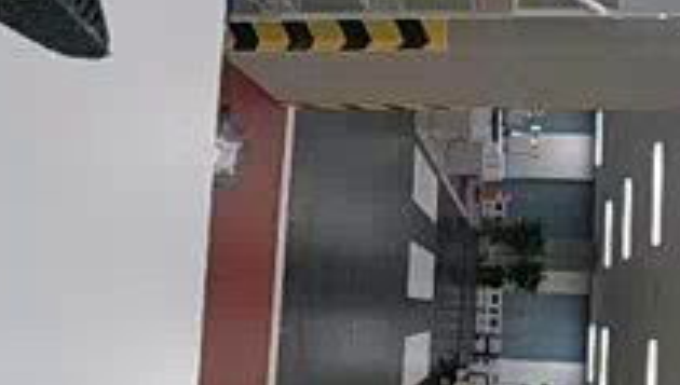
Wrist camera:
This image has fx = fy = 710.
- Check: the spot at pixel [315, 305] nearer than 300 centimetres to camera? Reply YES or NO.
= NO
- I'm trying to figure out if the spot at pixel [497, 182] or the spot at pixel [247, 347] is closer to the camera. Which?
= spot at pixel [247, 347]
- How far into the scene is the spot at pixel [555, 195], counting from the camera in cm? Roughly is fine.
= 1063
